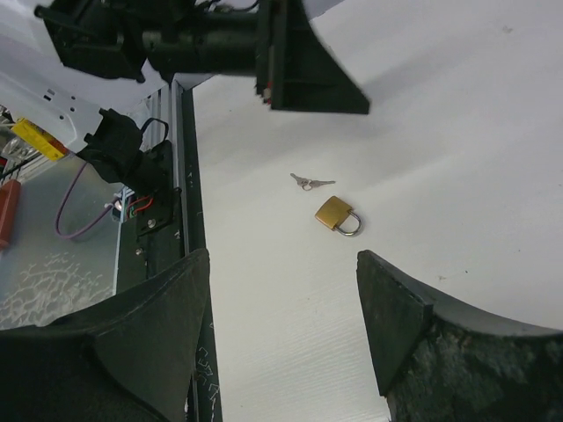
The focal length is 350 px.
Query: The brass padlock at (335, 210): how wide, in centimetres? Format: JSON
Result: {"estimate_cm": 3.7}
